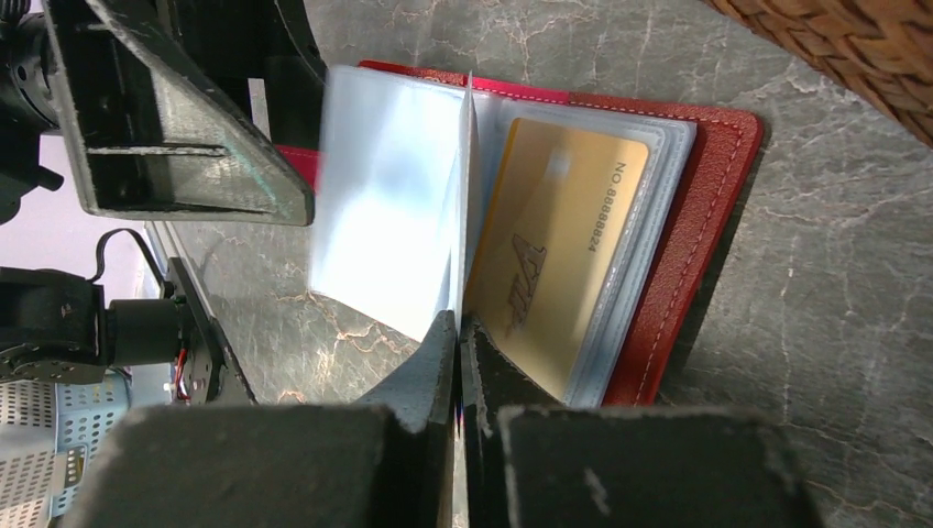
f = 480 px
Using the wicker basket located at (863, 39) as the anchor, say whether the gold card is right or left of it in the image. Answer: Left
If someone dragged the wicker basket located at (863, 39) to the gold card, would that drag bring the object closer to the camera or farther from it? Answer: Farther
